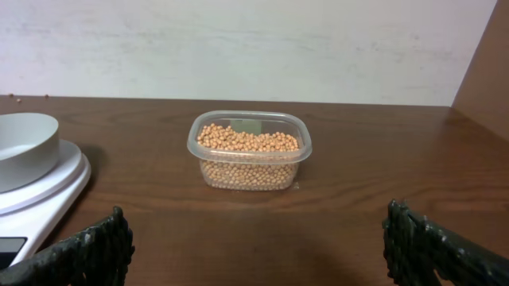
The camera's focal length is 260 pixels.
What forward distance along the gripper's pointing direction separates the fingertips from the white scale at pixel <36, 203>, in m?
About 0.154 metres.
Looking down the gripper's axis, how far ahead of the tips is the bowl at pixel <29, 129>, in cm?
About 23.5 centimetres.
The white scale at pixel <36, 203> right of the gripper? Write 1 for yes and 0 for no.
0
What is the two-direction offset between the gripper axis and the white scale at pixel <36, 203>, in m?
Left: 0.239 metres and down: 0.108 metres.
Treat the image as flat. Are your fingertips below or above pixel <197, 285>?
Above.
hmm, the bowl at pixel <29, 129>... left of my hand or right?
Left.
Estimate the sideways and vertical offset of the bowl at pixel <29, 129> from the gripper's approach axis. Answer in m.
Left: 0.292 metres and down: 0.053 metres.
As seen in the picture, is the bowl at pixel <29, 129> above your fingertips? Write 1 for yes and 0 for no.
1.
